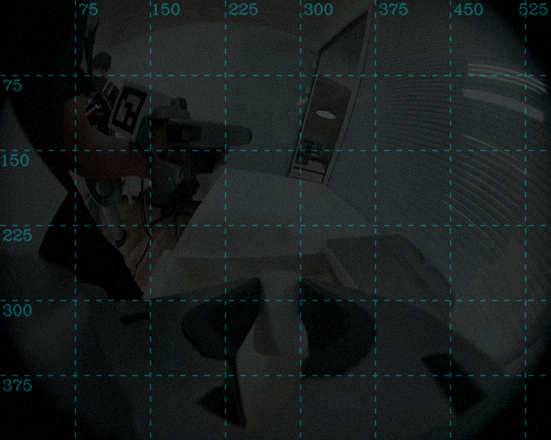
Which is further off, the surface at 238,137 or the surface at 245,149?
surface at 245,149
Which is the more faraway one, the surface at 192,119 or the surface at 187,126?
surface at 192,119
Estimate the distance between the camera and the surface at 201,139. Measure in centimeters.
13.3
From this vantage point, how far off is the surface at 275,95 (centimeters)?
106.9
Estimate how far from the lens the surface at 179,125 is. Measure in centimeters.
11.8
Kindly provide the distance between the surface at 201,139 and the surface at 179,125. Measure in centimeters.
3.6
